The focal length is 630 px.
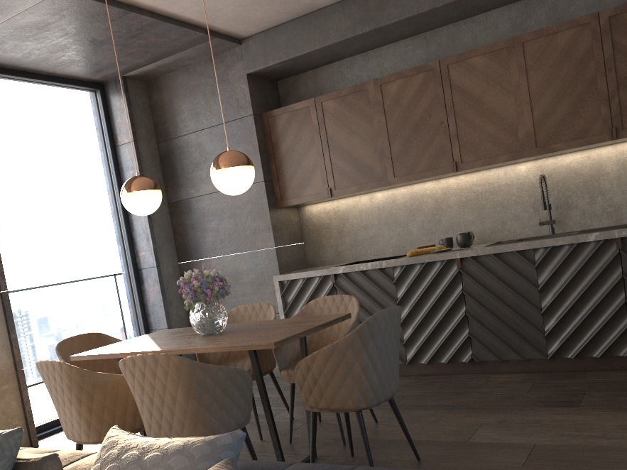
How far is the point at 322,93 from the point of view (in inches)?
231

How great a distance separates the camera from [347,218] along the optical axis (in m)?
5.83

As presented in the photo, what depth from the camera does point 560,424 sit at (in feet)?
11.0

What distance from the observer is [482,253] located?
460 cm

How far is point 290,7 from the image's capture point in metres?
5.15

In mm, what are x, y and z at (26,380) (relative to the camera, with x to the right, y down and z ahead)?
(-2314, 1176, 4995)

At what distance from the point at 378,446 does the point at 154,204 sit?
191 cm

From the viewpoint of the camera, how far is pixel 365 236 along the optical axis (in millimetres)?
5750

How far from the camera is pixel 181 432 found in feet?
8.87

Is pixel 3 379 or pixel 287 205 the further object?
pixel 287 205

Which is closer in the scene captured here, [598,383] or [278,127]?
[598,383]

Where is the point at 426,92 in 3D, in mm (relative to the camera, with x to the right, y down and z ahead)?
(883, -1107, 5007)

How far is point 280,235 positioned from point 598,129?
2.76 metres

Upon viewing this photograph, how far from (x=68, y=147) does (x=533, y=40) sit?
3978 mm

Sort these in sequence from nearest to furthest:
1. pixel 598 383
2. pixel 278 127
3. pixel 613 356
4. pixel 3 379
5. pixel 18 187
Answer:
1. pixel 598 383
2. pixel 613 356
3. pixel 3 379
4. pixel 18 187
5. pixel 278 127

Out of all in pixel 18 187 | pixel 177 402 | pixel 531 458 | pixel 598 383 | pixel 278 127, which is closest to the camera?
pixel 177 402

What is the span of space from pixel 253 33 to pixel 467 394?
11.5 feet

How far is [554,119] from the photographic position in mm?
4537

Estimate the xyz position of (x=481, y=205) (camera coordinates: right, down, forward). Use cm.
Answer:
(138, -24, 518)

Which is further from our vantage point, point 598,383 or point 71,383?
point 598,383

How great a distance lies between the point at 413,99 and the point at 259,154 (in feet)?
4.80

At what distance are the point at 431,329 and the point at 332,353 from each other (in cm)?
222

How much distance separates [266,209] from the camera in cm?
569
